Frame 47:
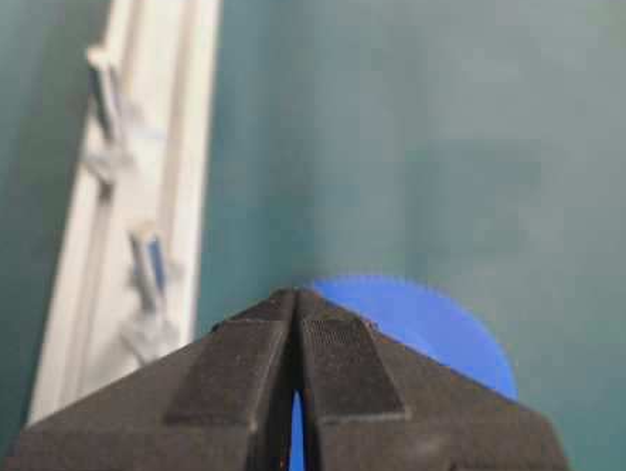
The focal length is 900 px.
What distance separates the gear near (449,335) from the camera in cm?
About 40.7 centimetres.
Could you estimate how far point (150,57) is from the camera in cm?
About 51.5 centimetres.
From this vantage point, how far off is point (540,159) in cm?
About 50.6 centimetres.
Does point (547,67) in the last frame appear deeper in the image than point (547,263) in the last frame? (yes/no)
Yes.
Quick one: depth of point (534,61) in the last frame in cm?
About 56.4 centimetres.
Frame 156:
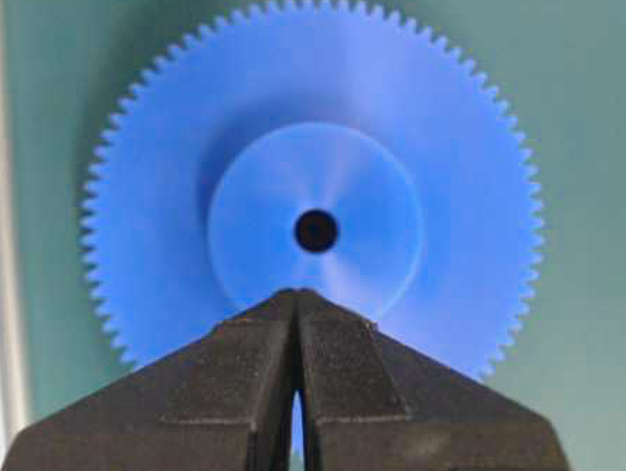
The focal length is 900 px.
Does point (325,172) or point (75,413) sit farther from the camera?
Point (325,172).
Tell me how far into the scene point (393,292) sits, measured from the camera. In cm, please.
About 23.5 centimetres.
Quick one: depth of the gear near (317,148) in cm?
About 23.5 centimetres.
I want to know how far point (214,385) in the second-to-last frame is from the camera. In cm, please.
About 11.0 centimetres.
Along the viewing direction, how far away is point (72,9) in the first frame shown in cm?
About 57.0 centimetres.
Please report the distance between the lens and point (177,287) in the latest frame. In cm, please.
About 24.2 centimetres.
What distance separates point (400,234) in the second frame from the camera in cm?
About 23.6 centimetres.
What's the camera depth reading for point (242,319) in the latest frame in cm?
About 14.2 centimetres.
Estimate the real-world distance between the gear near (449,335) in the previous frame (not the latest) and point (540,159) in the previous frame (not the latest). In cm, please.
About 14.8 centimetres.
